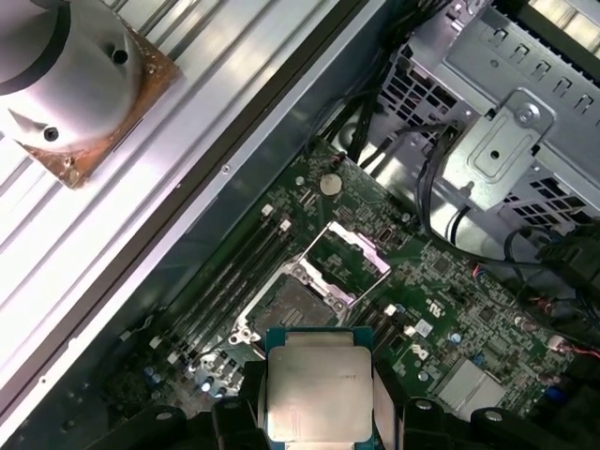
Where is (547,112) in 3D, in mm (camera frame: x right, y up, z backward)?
(174, 81, -257)

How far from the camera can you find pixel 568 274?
26.9 cm

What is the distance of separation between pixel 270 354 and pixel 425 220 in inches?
7.82

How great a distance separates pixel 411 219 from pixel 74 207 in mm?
320

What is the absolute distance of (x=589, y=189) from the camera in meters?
0.255

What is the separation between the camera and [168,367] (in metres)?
0.325

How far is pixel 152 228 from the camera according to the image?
0.185m

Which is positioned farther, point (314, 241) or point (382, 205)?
point (382, 205)

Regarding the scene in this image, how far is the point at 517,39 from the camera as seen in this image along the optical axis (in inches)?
10.26

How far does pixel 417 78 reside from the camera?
278 millimetres

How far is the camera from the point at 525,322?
0.328m

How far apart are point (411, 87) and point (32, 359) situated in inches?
11.96

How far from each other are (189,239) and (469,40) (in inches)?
9.39

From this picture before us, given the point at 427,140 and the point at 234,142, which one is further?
the point at 427,140

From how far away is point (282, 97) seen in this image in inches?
7.47

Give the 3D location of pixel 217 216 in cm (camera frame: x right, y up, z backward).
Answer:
(-5.7, 0.9, -26.3)

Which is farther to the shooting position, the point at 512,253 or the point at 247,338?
the point at 512,253

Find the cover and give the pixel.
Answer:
(360, 248)
